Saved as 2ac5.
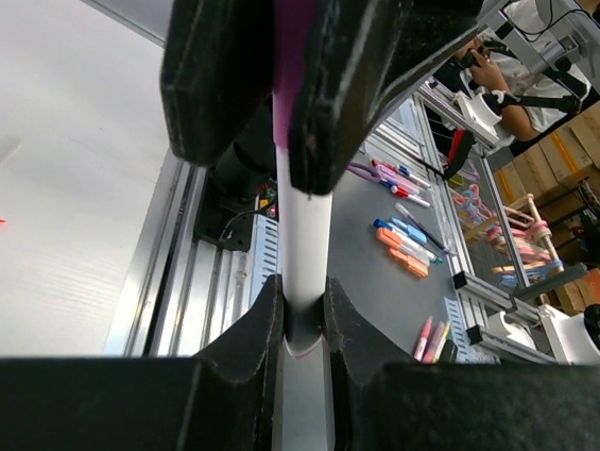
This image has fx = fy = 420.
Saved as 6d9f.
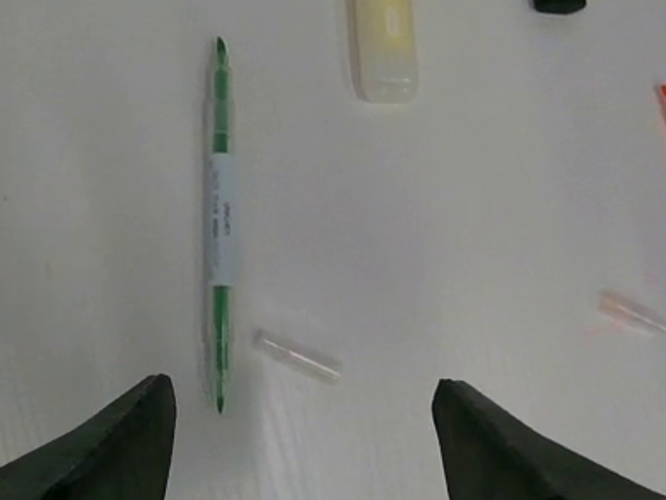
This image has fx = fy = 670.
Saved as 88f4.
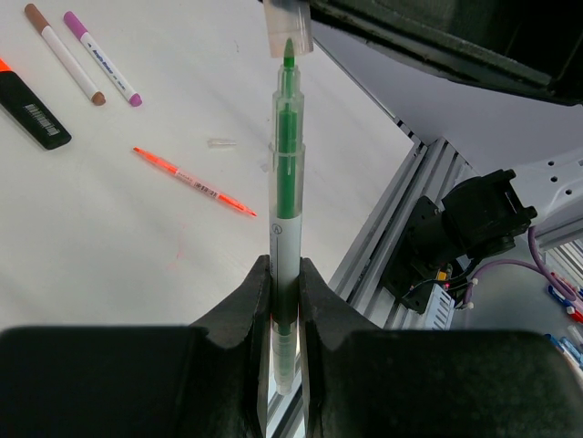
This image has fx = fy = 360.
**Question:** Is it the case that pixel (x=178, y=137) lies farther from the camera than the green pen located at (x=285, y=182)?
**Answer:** Yes

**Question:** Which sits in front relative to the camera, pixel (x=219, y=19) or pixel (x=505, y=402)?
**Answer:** Pixel (x=505, y=402)

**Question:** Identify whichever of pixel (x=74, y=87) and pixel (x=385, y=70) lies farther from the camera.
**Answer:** Pixel (x=385, y=70)

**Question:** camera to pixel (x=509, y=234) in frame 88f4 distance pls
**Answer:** 37.9 cm

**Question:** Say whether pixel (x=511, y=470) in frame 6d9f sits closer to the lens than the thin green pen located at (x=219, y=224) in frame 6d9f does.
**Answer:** Yes

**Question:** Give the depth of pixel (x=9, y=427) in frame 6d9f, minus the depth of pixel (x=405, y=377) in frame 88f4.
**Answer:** 18.2 cm

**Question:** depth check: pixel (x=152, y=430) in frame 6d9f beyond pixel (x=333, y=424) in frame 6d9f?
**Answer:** No

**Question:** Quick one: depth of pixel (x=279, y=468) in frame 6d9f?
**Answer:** 24.0 cm

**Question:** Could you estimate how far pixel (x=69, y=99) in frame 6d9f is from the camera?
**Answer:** 23.6 cm

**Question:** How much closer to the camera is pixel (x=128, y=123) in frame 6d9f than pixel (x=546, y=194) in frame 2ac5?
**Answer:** 317.3 cm

